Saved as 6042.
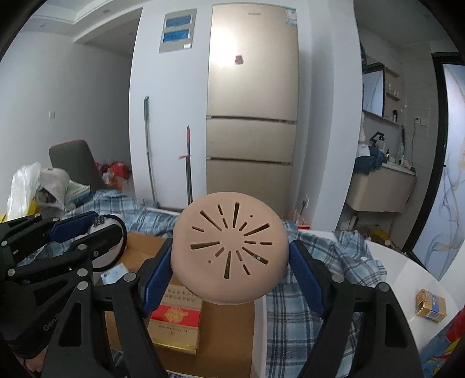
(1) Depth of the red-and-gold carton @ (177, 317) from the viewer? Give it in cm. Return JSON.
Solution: {"value_cm": 15.6}
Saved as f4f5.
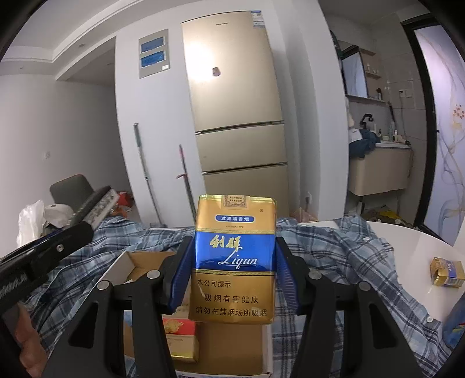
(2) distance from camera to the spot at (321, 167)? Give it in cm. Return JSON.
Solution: {"value_cm": 109.7}
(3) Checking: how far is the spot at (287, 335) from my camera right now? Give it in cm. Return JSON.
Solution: {"value_cm": 15.0}
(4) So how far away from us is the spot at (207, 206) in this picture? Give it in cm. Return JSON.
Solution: {"value_cm": 11.9}
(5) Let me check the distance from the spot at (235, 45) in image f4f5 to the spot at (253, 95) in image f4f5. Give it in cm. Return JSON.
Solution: {"value_cm": 35.6}
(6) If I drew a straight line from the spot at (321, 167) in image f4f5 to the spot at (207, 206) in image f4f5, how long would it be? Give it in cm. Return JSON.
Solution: {"value_cm": 117.5}
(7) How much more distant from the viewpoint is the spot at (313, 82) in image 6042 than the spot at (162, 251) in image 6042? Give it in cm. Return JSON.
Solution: {"value_cm": 106.8}
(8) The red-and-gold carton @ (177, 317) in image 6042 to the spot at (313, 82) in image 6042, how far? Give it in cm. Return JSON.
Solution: {"value_cm": 164.8}
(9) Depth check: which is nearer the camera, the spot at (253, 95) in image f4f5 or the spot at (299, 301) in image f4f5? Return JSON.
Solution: {"value": "spot at (299, 301) in image f4f5"}
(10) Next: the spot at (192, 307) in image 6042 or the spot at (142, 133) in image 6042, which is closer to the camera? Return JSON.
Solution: {"value": "spot at (192, 307) in image 6042"}
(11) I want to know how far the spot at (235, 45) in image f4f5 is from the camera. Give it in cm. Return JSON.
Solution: {"value_cm": 78.1}
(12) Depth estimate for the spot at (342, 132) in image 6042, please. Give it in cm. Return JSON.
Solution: {"value_cm": 95.9}
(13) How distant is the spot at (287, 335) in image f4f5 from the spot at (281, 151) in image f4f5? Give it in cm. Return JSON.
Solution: {"value_cm": 97.1}
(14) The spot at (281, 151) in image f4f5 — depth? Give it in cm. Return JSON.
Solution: {"value_cm": 99.9}
